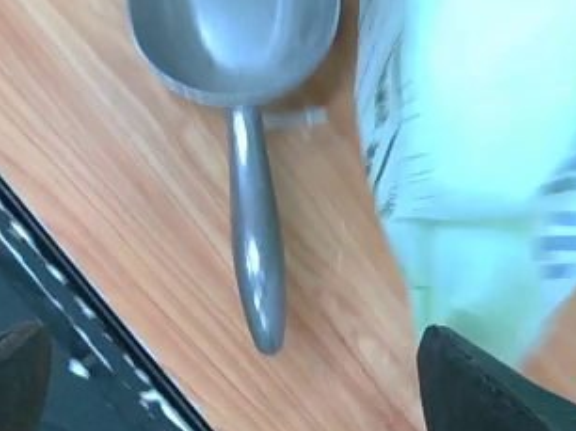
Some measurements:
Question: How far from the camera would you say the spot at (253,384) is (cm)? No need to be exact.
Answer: 32 centimetres

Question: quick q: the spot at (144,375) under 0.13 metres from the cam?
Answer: nope

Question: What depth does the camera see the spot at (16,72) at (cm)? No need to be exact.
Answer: 31 centimetres

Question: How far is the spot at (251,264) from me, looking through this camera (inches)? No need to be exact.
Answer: 11 inches

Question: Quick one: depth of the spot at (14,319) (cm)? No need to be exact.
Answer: 31 centimetres

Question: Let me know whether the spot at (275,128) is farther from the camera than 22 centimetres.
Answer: yep

